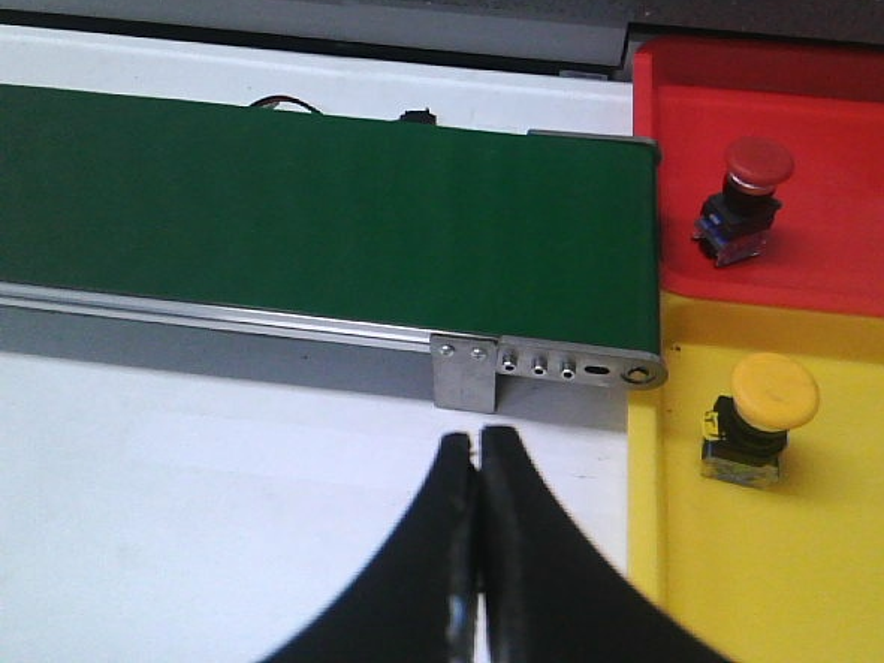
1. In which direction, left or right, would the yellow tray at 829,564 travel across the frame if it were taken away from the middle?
right
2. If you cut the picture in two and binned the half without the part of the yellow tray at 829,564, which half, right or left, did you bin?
left
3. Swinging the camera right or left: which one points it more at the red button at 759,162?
right
